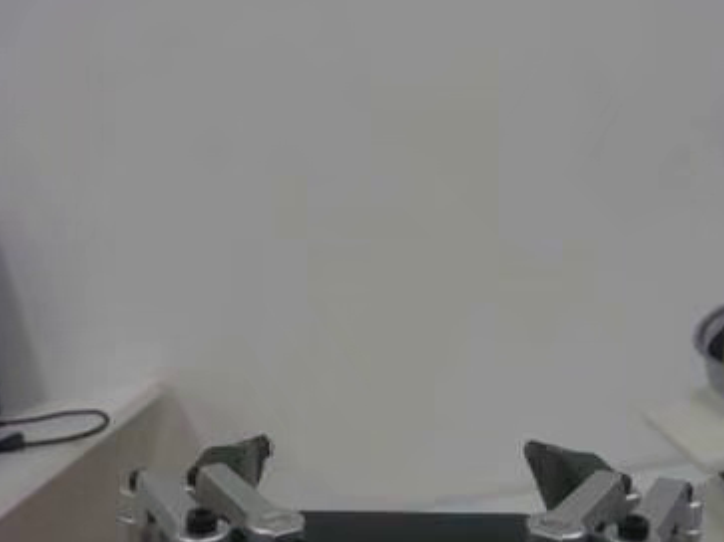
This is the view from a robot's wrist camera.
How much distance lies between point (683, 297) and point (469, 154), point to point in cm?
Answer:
roughly 26.2 centimetres
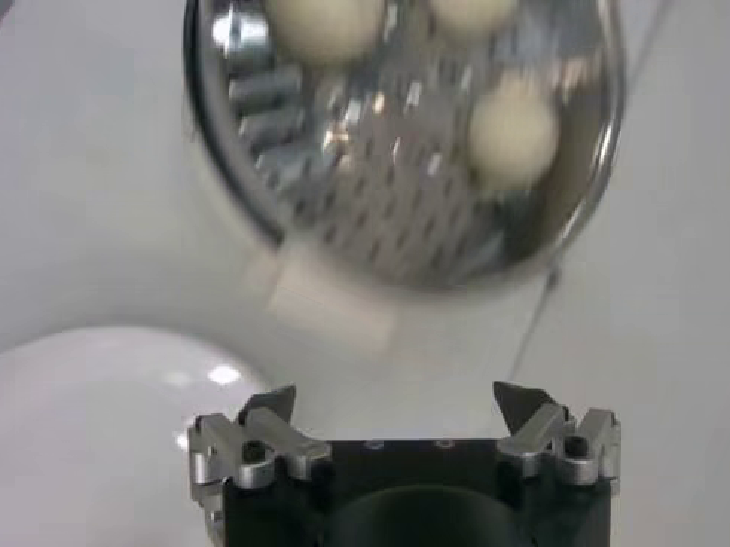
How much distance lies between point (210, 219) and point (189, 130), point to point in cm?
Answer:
roughly 8.0 centimetres
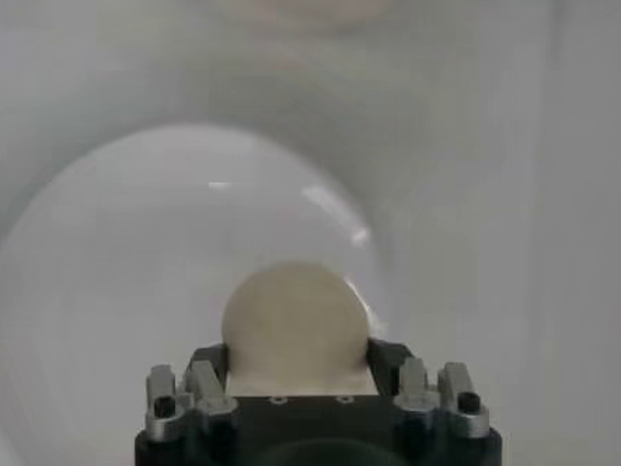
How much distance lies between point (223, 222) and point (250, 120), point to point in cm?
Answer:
roughly 9.0 centimetres
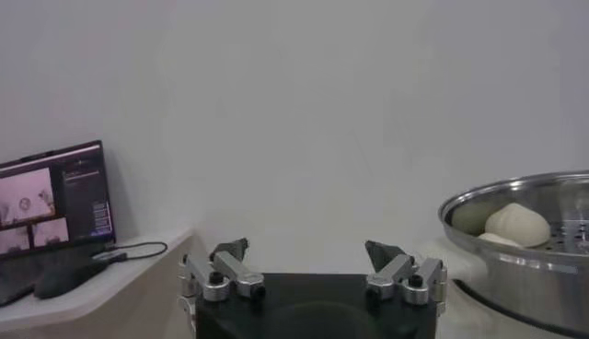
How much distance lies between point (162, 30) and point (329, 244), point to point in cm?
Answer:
roughly 62.8 centimetres
